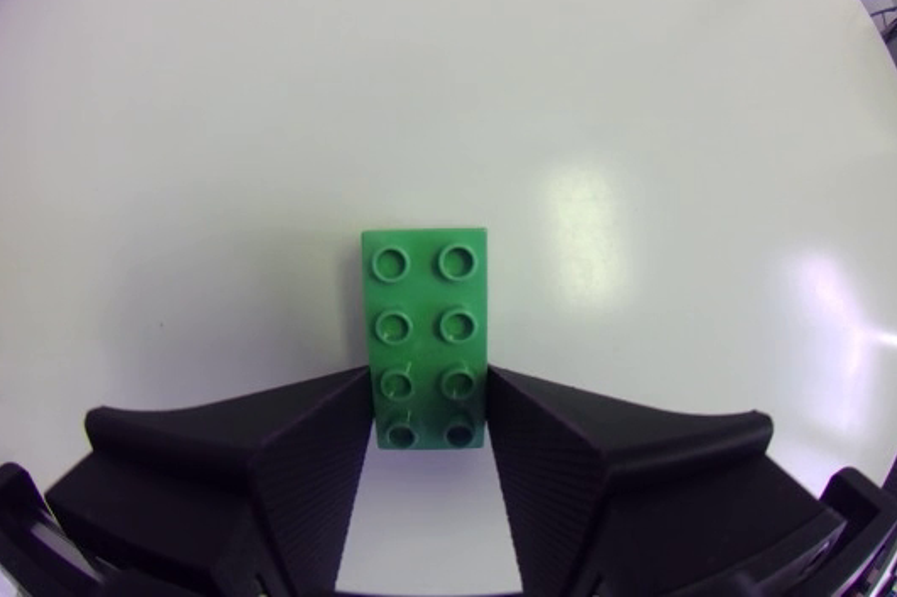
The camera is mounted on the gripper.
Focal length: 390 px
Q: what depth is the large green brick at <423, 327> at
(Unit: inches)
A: ~4.0 inches
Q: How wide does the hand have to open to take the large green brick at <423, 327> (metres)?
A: ~0.032 metres
